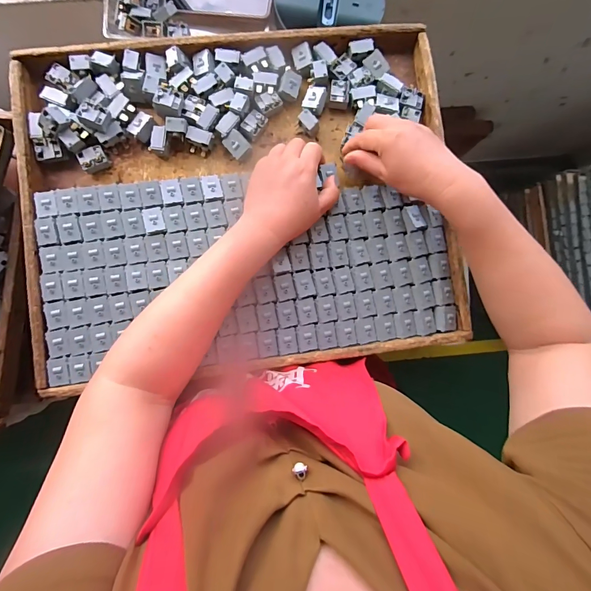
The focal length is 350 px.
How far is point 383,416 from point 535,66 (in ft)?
3.035

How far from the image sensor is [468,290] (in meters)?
0.415

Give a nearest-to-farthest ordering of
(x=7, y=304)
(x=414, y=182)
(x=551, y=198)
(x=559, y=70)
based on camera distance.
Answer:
(x=414, y=182) → (x=7, y=304) → (x=559, y=70) → (x=551, y=198)

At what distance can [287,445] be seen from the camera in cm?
27.3

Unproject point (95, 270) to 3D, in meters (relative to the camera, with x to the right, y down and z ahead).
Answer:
(-0.229, -0.030, 0.406)

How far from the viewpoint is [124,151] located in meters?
0.427

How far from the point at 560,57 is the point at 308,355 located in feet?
2.925

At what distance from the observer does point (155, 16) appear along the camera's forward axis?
493 mm

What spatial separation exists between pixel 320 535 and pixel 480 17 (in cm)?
81.2

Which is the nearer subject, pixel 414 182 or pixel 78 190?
pixel 414 182

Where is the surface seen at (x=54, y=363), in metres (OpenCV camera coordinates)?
(-0.270, 0.074, 0.402)

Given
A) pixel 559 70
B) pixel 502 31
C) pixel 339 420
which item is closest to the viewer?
pixel 339 420

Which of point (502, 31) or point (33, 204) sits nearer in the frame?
point (33, 204)

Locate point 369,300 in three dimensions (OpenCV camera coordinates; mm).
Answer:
(89, 5, 420)

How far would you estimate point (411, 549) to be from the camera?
0.667ft

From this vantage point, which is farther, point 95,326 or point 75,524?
point 95,326

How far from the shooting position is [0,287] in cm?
45.7

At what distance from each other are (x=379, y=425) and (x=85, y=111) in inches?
17.39

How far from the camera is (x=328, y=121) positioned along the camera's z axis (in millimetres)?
440

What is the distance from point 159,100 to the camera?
1.280 feet

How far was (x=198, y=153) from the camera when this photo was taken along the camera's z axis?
431mm

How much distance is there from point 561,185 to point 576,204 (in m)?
0.084

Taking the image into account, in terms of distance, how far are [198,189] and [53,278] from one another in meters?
0.194
